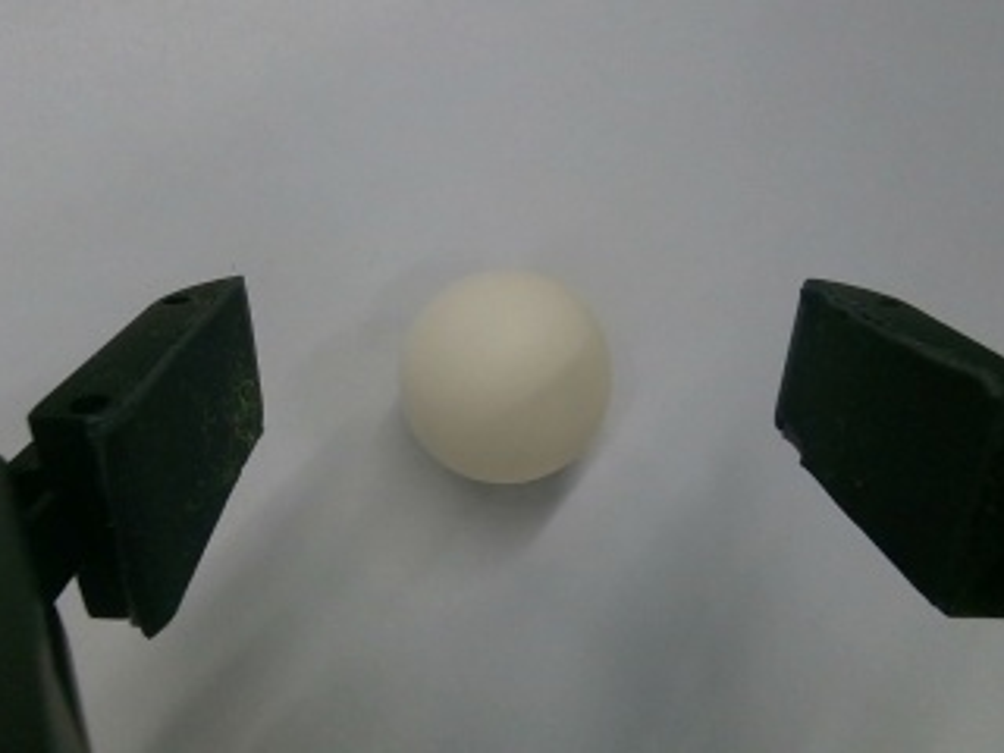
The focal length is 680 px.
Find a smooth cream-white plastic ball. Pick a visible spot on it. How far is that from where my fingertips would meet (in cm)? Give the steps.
Where the fingertips would meet: pixel (506, 346), depth ≈ 10.8 cm
Smooth cream-white plastic ball: pixel (506, 359), depth ≈ 11.2 cm
Forward = object depth - fingertip depth = 11.2 - 10.8 = 0.4 cm
Right of the fingertips ≈ 0.0 cm
Down from the fingertips ≈ 0.2 cm
Total distance = sqrt(forward^2 + right^2 + down^2) = sqrt(0.4^2 + 0.0^2 + 0.2^2) = 0.4 cm
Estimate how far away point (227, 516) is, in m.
0.130
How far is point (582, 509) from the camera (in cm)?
14.1
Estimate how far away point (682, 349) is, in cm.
16.1
